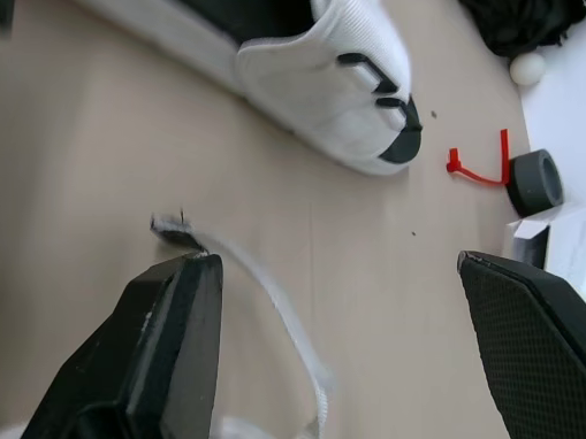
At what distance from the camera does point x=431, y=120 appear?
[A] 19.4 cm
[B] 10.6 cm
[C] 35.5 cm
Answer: [C]
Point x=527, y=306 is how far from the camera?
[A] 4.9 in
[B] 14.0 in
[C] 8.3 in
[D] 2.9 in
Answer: [D]
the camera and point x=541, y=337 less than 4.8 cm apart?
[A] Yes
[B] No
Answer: [B]
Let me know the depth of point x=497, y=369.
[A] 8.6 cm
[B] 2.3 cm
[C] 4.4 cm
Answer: [A]
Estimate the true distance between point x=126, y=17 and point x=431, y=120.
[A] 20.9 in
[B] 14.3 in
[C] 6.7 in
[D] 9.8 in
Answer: [D]
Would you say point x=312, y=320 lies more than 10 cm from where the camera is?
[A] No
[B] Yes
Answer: [B]
